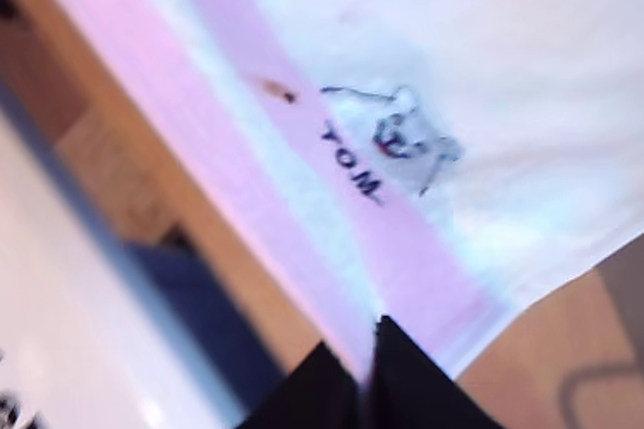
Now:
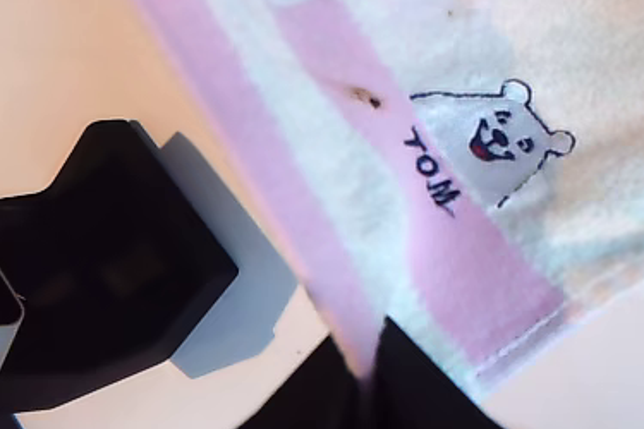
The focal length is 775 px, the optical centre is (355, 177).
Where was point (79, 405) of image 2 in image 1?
out of view
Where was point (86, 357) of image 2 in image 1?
out of view
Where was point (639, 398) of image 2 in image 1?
out of view
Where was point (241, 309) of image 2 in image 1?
out of view
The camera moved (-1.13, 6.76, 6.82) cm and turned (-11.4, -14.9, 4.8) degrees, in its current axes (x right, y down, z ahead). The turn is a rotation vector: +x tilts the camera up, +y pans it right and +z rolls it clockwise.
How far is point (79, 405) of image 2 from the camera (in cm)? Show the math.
Same point in image 1: out of view, so can't triangulate
Depth by eye ~ 36.0 cm
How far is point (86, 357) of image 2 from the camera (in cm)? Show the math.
Same point in image 1: out of view, so can't triangulate
Depth by eye ~ 27.3 cm
